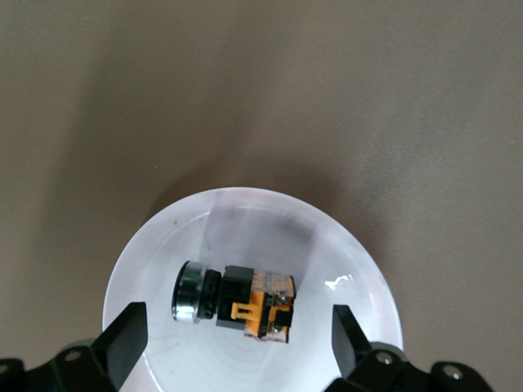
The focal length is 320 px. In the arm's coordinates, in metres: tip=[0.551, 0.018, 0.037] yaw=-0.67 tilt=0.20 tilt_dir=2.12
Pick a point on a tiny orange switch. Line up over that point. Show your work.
Tiny orange switch: at (245, 303)
Spot straight below the gripper: (246, 306)
Error right in the picture ≈ 0.000 m
Error up in the picture ≈ 0.002 m
Picture right, in the arm's axes = (cos(yaw), sin(yaw)) = (cos(-0.67), sin(-0.67)) = (0.784, -0.621)
Picture up, in the arm's axes = (-sin(yaw), cos(yaw)) = (0.621, 0.784)
Move = error right · picture right + error up · picture up = 0.000 · (0.784, -0.621) + 0.002 · (0.621, 0.784) = (0.001, 0.002) m
New position = tip + move = (0.551, 0.018) + (0.001, 0.002) = (0.552, 0.020) m
Distance to move = √(0.001² + 0.002²) = 0.002 m
Lined up already (within 0.02 m)? 0.002 < 0.02, so yes
